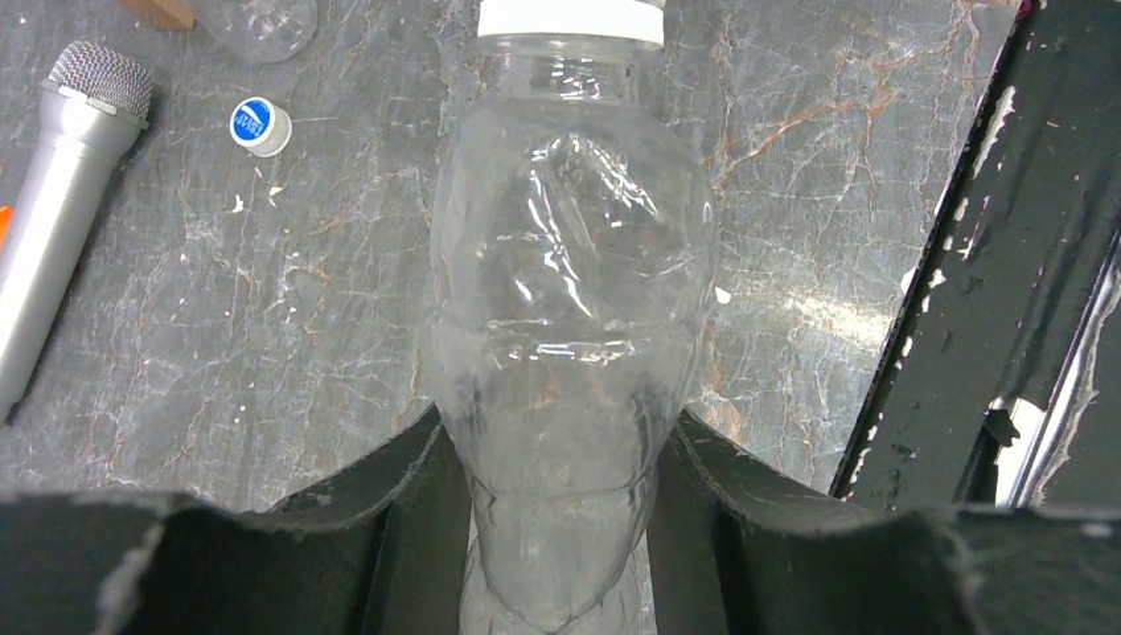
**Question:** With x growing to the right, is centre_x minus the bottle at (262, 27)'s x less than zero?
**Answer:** no

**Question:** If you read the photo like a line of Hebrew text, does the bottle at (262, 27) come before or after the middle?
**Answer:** after

